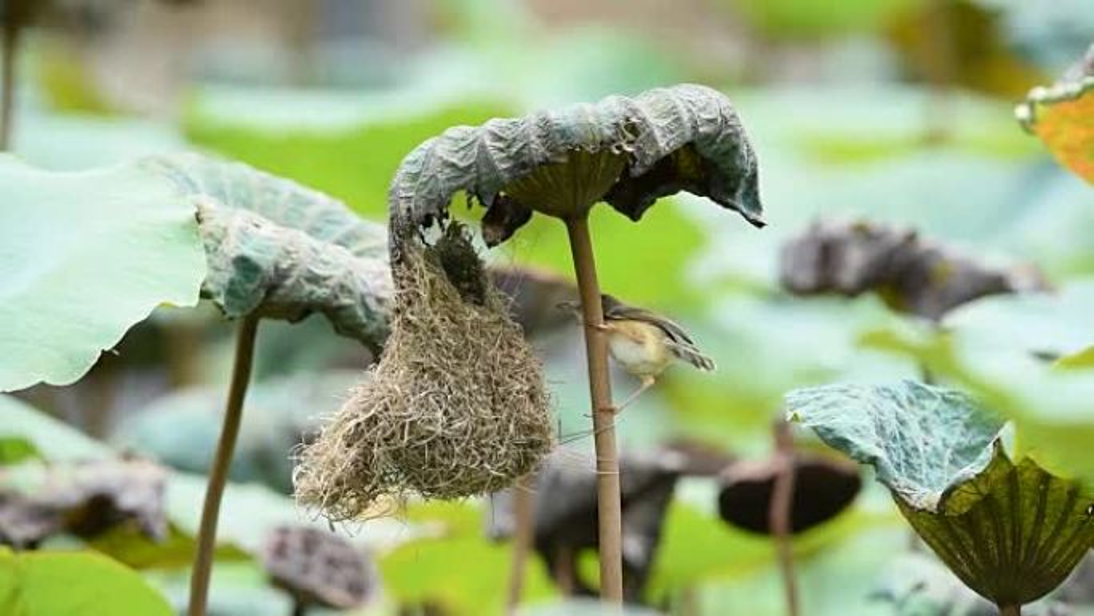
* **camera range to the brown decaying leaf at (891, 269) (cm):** 286
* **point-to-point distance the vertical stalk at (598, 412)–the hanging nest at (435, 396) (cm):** 10
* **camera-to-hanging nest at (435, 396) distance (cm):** 203
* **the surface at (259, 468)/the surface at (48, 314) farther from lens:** surface at (259, 468)
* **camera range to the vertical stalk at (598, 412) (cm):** 203
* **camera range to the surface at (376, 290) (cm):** 224
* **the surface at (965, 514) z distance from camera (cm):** 207
